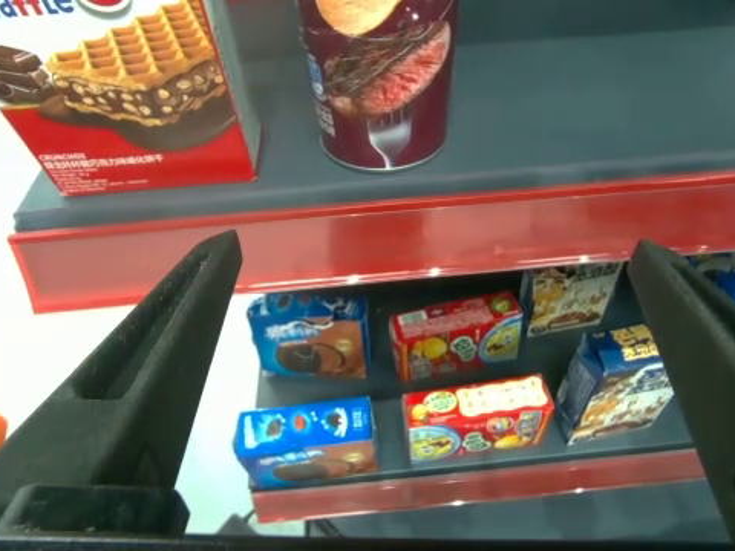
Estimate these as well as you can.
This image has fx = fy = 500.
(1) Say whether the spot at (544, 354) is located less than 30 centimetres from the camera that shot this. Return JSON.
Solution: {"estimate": false}
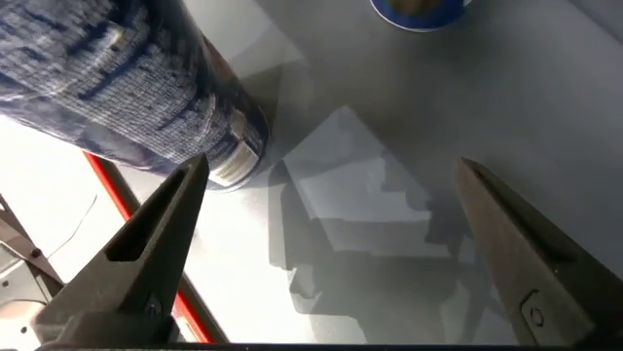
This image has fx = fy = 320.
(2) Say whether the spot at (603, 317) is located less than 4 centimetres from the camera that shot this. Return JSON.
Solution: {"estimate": false}
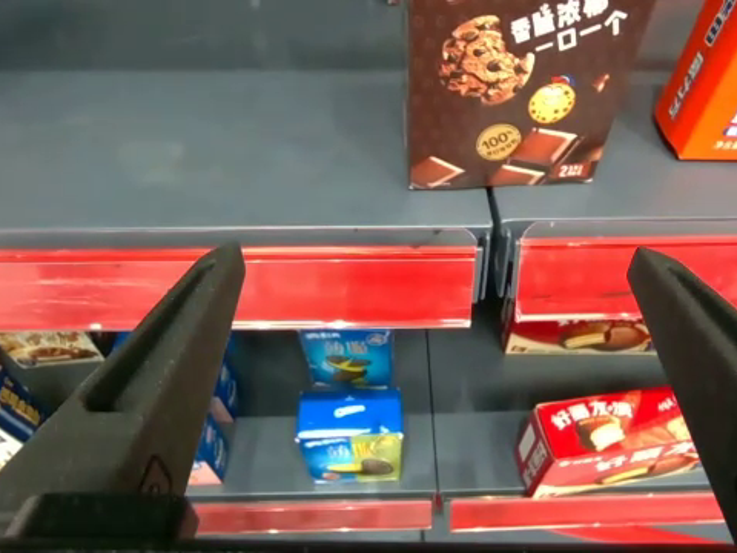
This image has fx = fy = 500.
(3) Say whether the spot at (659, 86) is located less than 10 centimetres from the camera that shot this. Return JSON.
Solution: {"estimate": false}
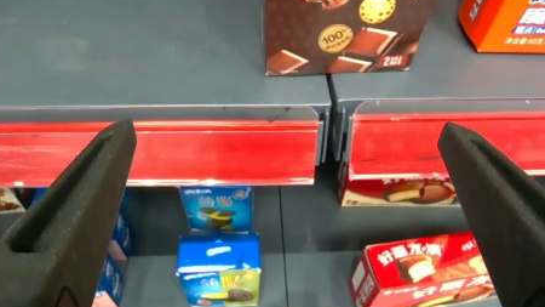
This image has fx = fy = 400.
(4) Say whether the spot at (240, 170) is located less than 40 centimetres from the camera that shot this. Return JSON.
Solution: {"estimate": true}
